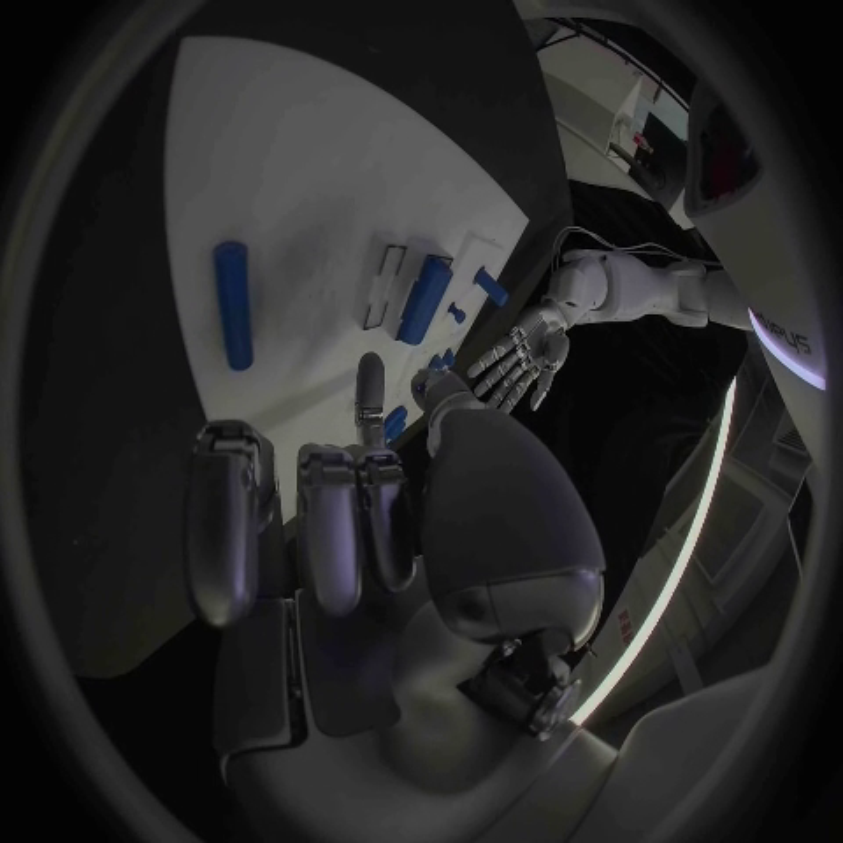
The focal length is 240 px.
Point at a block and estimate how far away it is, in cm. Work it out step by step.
Pixel: (422, 299)
Endpoints: (409, 292), (438, 305)
Apparent span = sqrt((438 - 409)^2 + (305 - 292)^2) = 32 px
Actual span: about 2.5 cm
Depth = focal length * actual span / apparent span = 240 * 2.5 / 32 = 18.8 cm
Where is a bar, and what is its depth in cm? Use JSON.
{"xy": [232, 304], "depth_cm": 7.9}
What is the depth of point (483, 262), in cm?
26.7
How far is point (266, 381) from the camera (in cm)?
13.9
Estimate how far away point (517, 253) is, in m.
0.350
